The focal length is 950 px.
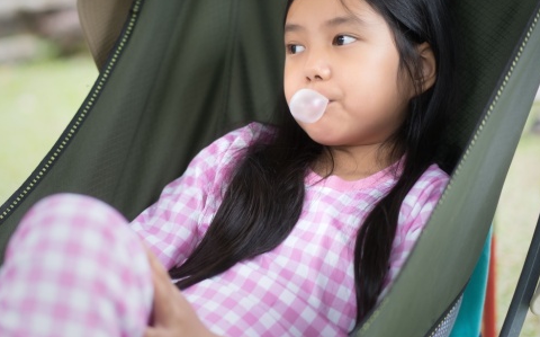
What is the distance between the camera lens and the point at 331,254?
151 cm

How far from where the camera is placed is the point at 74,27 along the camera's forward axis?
6991 millimetres

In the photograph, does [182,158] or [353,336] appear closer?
[353,336]

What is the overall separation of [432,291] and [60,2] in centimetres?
627

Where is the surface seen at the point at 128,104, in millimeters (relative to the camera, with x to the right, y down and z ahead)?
(-268, -121, 1789)

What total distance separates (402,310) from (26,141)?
11.6 feet

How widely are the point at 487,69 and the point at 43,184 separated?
2.64 ft

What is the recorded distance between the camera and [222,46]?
1977mm

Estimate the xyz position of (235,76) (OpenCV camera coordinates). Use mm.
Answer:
(-72, -193, 1983)

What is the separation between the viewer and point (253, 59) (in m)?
1.98

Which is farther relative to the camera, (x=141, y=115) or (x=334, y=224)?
(x=141, y=115)

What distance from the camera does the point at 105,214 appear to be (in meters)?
1.12

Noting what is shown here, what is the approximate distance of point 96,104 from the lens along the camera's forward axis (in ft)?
5.74

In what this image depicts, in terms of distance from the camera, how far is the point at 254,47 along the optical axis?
1.98m

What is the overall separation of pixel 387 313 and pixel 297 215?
0.34 metres

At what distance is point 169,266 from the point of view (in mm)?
1630

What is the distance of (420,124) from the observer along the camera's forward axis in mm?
1622

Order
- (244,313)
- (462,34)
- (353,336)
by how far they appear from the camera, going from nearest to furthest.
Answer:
(353,336) → (244,313) → (462,34)

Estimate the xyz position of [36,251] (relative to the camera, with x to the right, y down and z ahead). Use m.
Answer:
(-0.27, 0.10, 1.08)

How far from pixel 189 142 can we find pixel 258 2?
1.11 ft

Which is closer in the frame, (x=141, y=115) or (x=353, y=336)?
(x=353, y=336)

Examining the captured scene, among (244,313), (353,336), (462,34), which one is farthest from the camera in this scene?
(462,34)

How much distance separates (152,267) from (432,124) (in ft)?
2.11
